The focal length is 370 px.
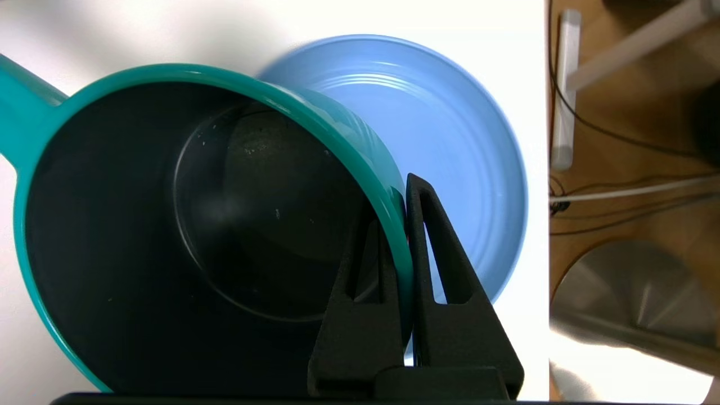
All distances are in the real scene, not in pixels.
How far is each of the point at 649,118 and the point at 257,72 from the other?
136.7 centimetres

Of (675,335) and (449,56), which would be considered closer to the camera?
(449,56)

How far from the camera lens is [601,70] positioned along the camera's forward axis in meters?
0.94

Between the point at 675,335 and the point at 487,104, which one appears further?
the point at 675,335

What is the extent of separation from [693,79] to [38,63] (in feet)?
5.48

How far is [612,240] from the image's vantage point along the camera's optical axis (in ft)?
3.59

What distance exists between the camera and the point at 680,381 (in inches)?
41.50

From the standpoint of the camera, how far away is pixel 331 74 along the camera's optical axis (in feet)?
0.80

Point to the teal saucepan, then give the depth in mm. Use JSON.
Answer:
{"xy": [169, 236], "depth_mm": 111}

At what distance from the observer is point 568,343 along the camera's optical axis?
1024mm

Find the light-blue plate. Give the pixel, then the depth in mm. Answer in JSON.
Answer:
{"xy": [466, 168], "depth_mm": 255}

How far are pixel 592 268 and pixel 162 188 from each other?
4.024 feet

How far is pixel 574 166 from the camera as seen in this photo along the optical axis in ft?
3.63

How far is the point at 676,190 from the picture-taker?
114.9cm

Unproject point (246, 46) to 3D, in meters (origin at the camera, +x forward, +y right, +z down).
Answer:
(0.251, -0.080, -0.109)

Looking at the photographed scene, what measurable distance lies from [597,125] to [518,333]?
3.692 feet

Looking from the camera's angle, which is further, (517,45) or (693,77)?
(693,77)

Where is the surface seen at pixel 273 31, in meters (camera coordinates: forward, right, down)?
(0.255, -0.063, -0.122)

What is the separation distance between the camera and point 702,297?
1.11 metres
